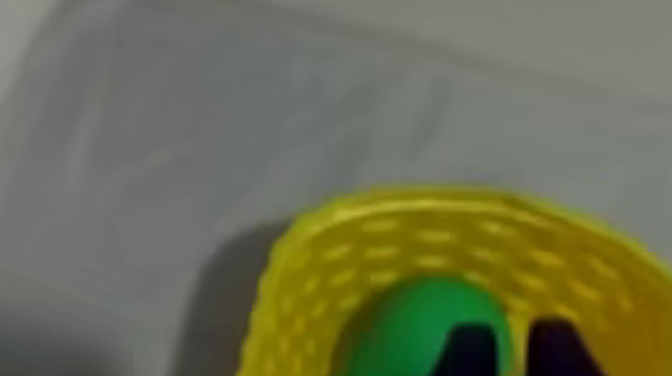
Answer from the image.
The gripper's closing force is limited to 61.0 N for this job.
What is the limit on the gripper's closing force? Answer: The closing force is limited to 61.0 N.
Report the depth value at the basket @ (648, 337). Give it in centimetres. Answer: 42.4
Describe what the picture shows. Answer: A blurry view shows a yellow basket on a grey surface, with a smooth, rounded green object inside it and two dark gripper tips at the bottom edge.
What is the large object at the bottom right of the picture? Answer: It is a yellow basket with small holes in its sides.
In terms of distance to the camera, which is greater: the spot at pixel (50, 23) or the spot at pixel (16, 327)? Answer: spot at pixel (50, 23)
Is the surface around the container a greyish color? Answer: Yes, the surface around it is grey.
